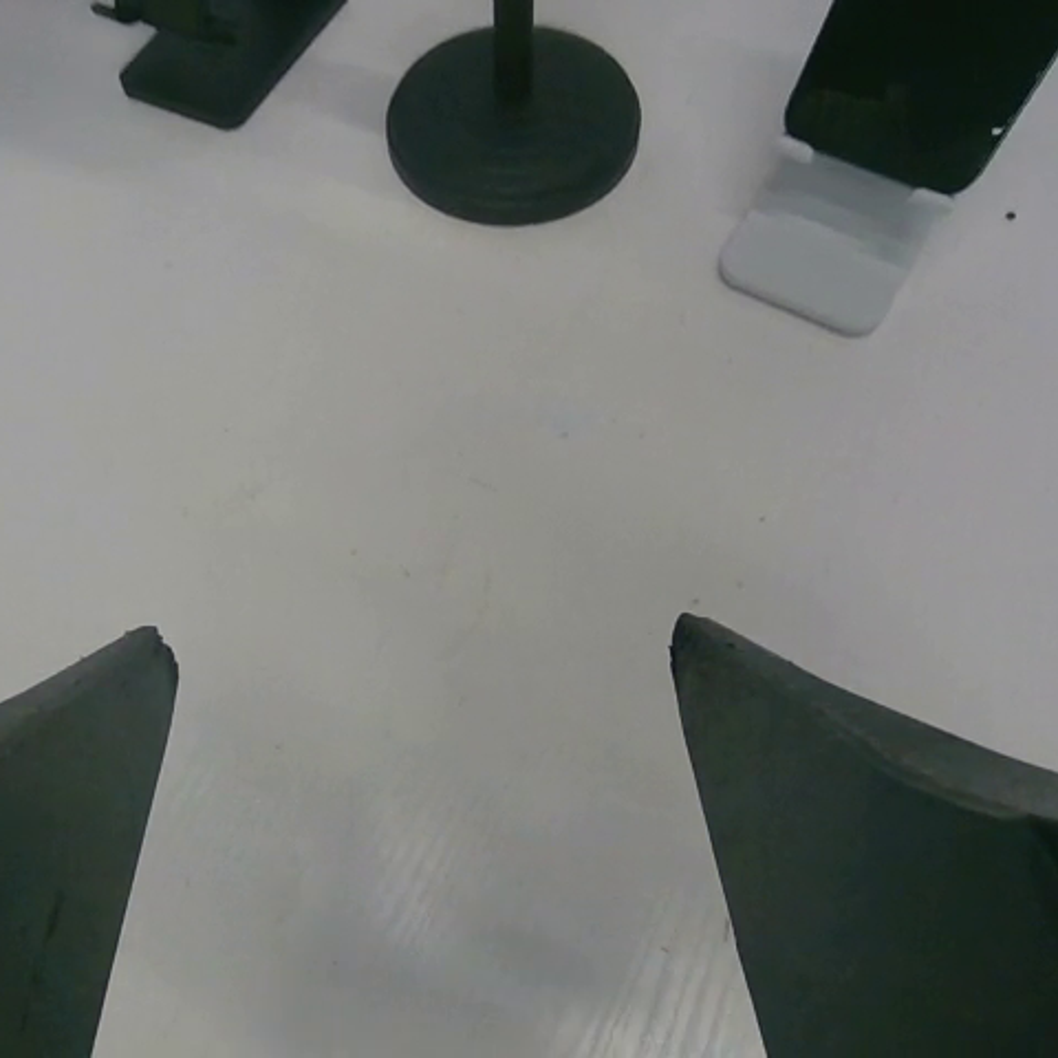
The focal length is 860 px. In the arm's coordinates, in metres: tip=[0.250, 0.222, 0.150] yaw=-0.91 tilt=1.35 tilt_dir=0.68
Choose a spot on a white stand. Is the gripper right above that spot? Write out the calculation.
White stand: at (832, 236)
Where the gripper would land: (458, 788)
Error right in the image ≈ 0.155 m
Error up in the image ≈ 0.215 m
Image right, in the arm's axes = (cos(yaw), sin(yaw)) = (cos(-0.91), sin(-0.91)) = (0.614, -0.790)
Image up, in the arm's axes = (-sin(yaw), cos(yaw)) = (0.790, 0.614)
Move = error right × image right + error up × image up = 0.155 × (0.614, -0.790) + 0.215 × (0.790, 0.614) = (0.265, 0.010) m
Target = tip + move = (0.250, 0.222) + (0.265, 0.010) = (0.515, 0.232) m
Distance to move = √(0.265² + 0.010²) = 0.265 m
Lined up (within 0.02 m)? 0.265 ≥ 0.02, so no
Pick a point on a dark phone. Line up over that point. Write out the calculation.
Dark phone: at (915, 87)
Where the gripper would land: (458, 788)
Error right in the image ≈ 0.162 m
Error up in the image ≈ 0.220 m
Image right, in the arm's axes = (cos(yaw), sin(yaw)) = (cos(-0.91), sin(-0.91)) = (0.614, -0.790)
Image up, in the arm's axes = (-sin(yaw), cos(yaw)) = (0.790, 0.614)
Move = error right × image right + error up × image up = 0.162 × (0.614, -0.790) + 0.220 × (0.790, 0.614) = (0.273, 0.007) m
Target = tip + move = (0.250, 0.222) + (0.273, 0.007) = (0.523, 0.229) m
Distance to move = √(0.273² + 0.007²) = 0.273 m
Lined up already (within 0.02 m)? 0.273 ≥ 0.02, so no
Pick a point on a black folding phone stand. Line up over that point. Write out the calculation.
Black folding phone stand: at (512, 122)
Where the gripper would land: (458, 788)
Error right in the image ≈ 0.026 m
Error up in the image ≈ 0.273 m
Image right, in the arm's axes = (cos(yaw), sin(yaw)) = (cos(-0.91), sin(-0.91)) = (0.614, -0.790)
Image up, in the arm's axes = (-sin(yaw), cos(yaw)) = (0.790, 0.614)
Move = error right × image right + error up × image up = 0.026 × (0.614, -0.790) + 0.273 × (0.790, 0.614) = (0.232, 0.147) m
Target = tip + move = (0.250, 0.222) + (0.232, 0.147) = (0.482, 0.369) m
Distance to move = √(0.232² + 0.147²) = 0.275 m
Lined up already (within 0.02 m)? 0.275 ≥ 0.02, so no
